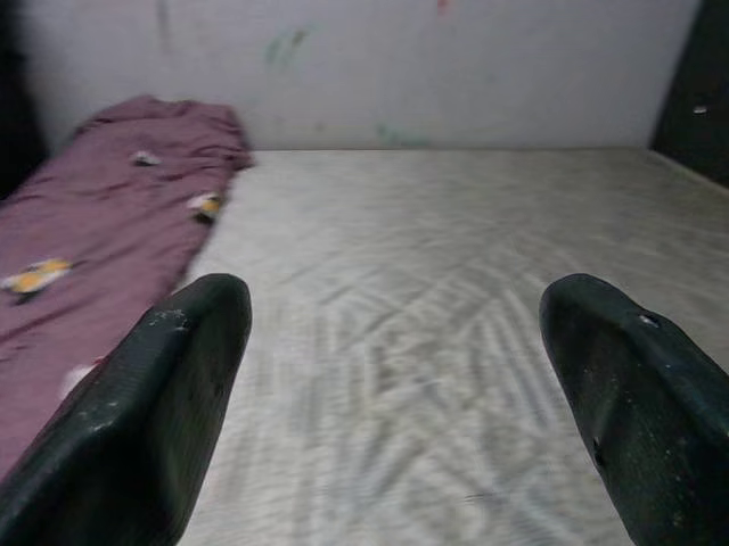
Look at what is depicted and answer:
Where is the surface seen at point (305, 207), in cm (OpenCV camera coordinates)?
(-13.0, -14.4, 100.0)

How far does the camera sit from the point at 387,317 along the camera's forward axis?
27.28 inches

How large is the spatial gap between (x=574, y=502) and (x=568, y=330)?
0.45 metres

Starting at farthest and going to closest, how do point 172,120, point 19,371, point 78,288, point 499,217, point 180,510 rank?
point 172,120 → point 499,217 → point 78,288 → point 19,371 → point 180,510

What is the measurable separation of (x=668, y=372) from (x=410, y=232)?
859 millimetres

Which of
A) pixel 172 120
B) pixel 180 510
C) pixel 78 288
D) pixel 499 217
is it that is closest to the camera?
pixel 180 510

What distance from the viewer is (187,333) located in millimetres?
72

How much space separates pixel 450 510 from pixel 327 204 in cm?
70.8

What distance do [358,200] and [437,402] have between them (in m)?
0.58

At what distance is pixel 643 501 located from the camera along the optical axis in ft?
0.22

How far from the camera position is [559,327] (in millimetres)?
94

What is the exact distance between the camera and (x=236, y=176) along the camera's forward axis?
1.14m

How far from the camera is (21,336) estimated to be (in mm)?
614

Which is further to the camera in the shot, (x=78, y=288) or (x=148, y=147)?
(x=148, y=147)

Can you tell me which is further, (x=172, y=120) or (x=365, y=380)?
(x=172, y=120)

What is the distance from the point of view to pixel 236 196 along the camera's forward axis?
104.3cm

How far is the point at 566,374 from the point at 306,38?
1289mm

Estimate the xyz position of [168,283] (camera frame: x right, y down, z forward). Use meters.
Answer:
(-0.313, 0.015, 0.730)

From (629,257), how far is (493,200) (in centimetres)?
31.1

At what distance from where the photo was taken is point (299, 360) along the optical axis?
0.62m

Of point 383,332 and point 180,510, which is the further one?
point 383,332

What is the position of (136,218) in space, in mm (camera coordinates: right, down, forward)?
(-441, -106, 884)

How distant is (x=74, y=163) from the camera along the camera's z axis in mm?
1023
